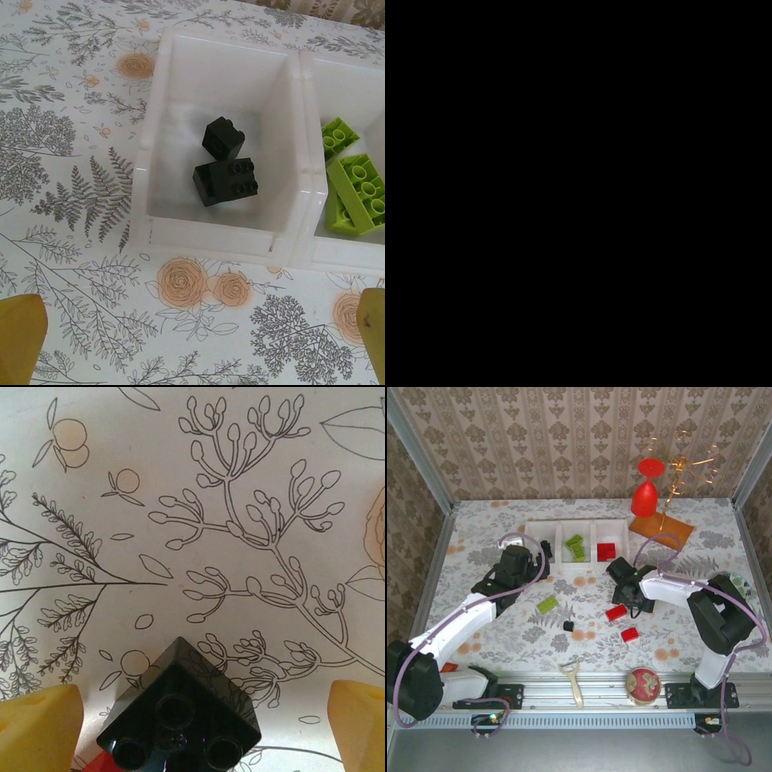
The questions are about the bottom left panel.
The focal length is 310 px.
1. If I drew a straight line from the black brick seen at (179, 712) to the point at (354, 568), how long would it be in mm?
64 millimetres
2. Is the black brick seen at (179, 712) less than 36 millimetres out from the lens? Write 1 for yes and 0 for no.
0
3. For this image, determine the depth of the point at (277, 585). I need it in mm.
93 millimetres
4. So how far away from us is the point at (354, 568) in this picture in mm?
92 millimetres
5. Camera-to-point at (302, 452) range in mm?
87 millimetres
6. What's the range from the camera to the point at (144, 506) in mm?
91 millimetres
